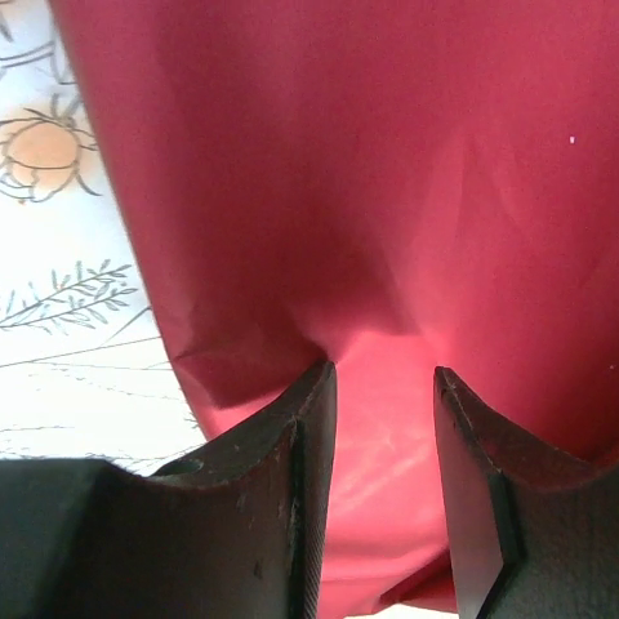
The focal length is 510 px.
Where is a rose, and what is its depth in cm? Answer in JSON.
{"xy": [30, 155], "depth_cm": 10.3}
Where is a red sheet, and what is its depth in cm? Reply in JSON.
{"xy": [506, 192], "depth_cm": 15.2}
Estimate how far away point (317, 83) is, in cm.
11.3
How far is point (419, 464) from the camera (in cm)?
19.1
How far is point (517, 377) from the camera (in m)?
0.19
